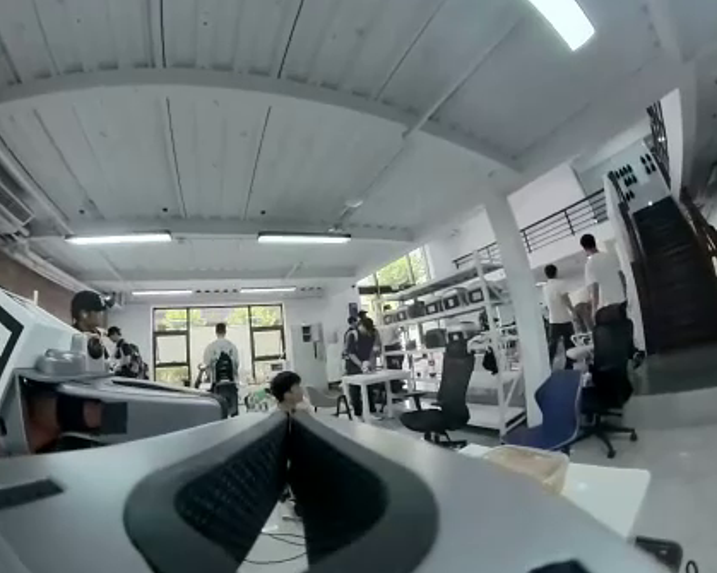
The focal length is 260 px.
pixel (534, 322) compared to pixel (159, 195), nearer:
pixel (159, 195)
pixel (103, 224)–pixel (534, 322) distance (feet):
16
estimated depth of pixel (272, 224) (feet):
10
